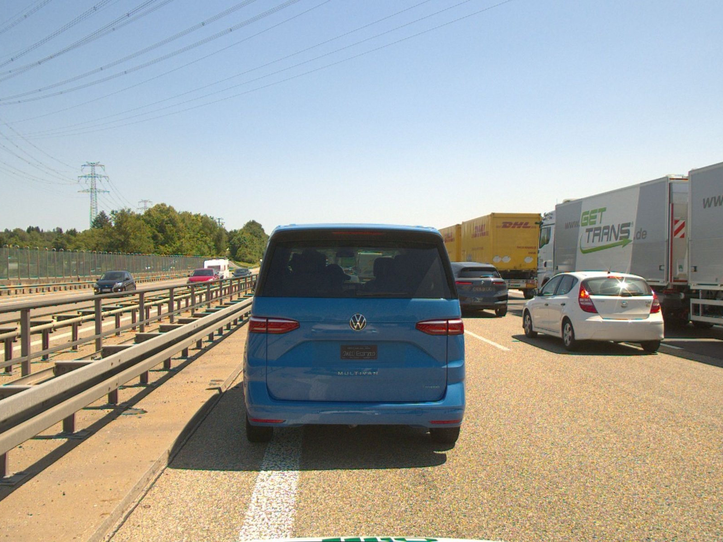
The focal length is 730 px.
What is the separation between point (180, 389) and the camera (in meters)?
8.58

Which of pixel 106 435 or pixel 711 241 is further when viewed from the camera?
pixel 711 241

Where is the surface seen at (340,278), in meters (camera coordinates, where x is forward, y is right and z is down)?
(6.06, -0.18, 0.05)

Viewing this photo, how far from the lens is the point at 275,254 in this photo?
19.0 ft

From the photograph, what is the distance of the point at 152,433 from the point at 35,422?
80.9 inches

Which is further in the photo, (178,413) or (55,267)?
(55,267)

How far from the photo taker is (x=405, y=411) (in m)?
5.58

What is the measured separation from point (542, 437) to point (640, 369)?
556cm

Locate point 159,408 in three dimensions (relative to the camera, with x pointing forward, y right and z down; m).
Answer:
(7.49, -2.09, 1.36)

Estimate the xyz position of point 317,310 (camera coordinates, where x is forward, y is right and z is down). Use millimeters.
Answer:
(5608, -338, 289)

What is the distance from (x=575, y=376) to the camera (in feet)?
34.8

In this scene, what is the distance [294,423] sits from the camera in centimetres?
555

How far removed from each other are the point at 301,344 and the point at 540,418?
10.7 feet

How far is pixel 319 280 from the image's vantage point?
5.77 metres

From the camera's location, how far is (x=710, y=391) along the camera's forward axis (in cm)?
952

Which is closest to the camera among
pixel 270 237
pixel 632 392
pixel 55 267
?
pixel 270 237

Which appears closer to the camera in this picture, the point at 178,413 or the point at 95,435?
the point at 95,435

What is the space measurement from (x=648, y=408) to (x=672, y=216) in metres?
10.4

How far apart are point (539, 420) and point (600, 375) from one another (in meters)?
3.72

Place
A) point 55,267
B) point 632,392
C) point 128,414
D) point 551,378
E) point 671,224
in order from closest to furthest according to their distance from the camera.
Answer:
point 128,414 → point 632,392 → point 551,378 → point 671,224 → point 55,267

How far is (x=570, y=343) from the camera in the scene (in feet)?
46.2

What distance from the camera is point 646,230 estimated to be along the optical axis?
61.1 feet

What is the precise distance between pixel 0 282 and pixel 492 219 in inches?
1461
